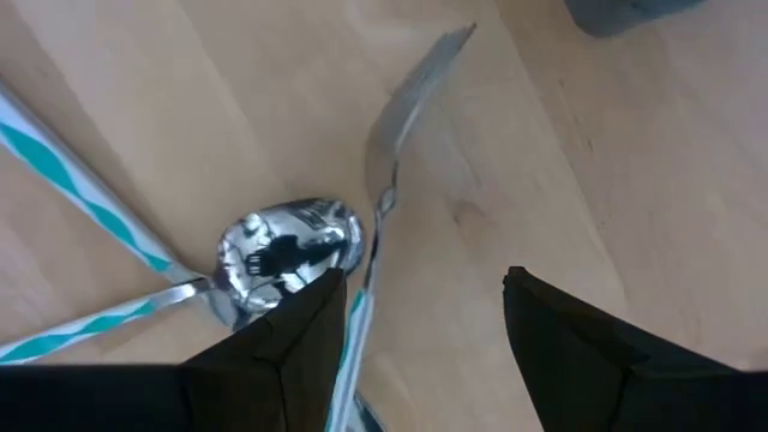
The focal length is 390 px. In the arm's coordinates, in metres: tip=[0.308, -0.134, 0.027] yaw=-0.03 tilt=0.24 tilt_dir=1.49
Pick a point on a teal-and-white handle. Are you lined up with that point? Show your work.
Teal-and-white handle: pixel (28, 138)
Where the gripper would land: (412, 253)
Error right in the picture ~ -0.130 m
Error up in the picture ~ 0.042 m
Picture right, in the arm's axes = (cos(yaw), sin(yaw)) = (cos(-0.03), sin(-0.03)) = (1.000, -0.030)
Picture up, in the arm's axes = (-sin(yaw), cos(yaw)) = (0.030, 1.000)
Move = error right * picture right + error up * picture up = -0.130 * (1.000, -0.030) + 0.042 * (0.030, 1.000) = (-0.129, 0.046) m
Target = tip + move = (0.308, -0.134) + (-0.129, 0.046) = (0.179, -0.088) m
Length of the move = sqrt((-0.129)**2 + 0.046**2) = 0.137 m
Lined up (within 0.02 m)? 0.137 >= 0.02, so no
